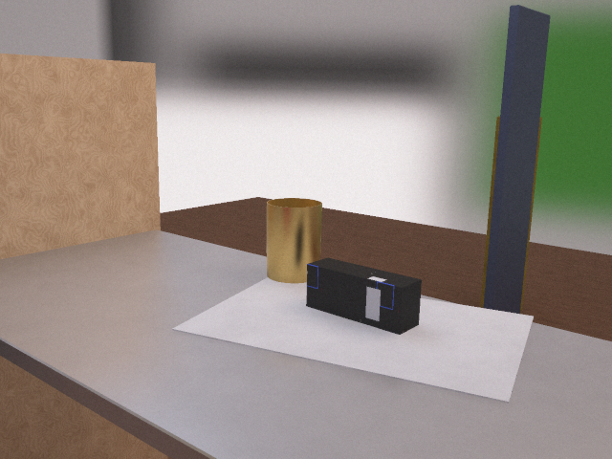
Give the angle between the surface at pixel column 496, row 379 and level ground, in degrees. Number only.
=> 0
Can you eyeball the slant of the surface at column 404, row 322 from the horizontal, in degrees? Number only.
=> 90
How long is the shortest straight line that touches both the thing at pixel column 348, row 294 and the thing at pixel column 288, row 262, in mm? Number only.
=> 89
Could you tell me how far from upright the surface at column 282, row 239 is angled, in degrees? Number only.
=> 0
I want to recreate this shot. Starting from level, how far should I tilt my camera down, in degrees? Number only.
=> 13
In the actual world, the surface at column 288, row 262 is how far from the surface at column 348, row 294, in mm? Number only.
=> 192
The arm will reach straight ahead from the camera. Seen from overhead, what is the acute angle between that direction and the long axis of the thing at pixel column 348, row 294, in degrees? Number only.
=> 50
